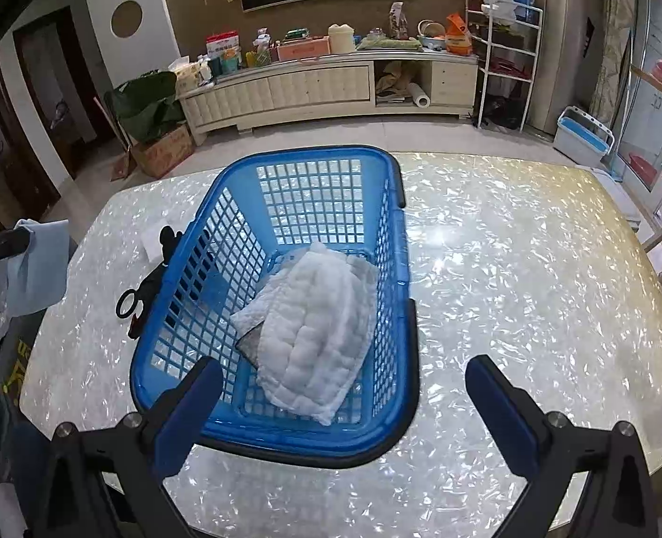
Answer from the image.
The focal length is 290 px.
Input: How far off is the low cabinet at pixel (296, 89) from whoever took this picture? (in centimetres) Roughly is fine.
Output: 133 cm
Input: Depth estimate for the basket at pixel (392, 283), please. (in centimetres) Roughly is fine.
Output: 18 cm
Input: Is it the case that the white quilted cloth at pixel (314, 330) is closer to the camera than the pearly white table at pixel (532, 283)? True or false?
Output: True
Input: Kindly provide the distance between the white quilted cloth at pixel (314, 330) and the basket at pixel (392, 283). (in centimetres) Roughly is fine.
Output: 9 cm
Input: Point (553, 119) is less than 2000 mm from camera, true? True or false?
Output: True
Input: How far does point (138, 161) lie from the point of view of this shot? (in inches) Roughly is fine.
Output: 57 in
